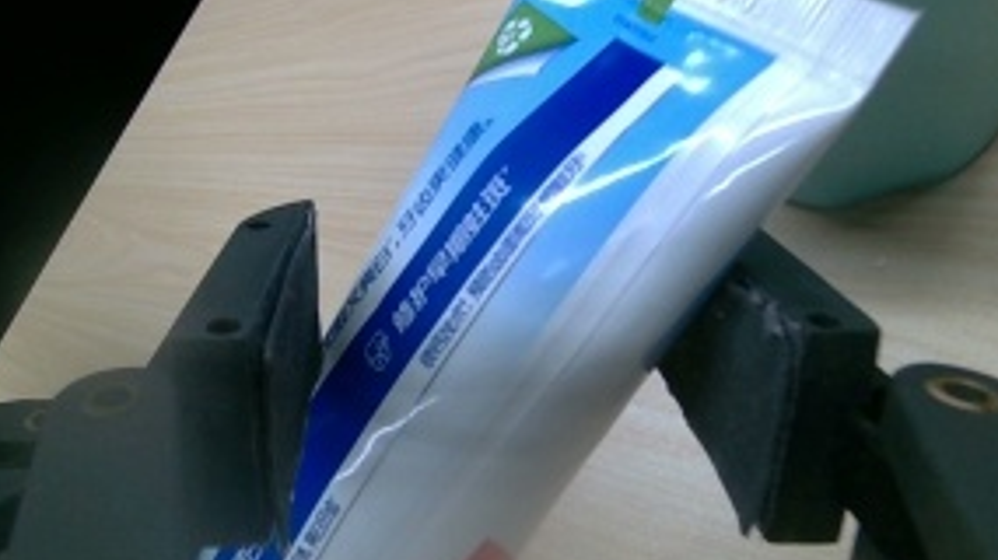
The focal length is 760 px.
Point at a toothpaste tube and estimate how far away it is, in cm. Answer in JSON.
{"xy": [681, 68], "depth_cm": 8.0}
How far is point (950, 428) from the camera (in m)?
0.064
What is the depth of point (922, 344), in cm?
17.2
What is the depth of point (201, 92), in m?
0.513
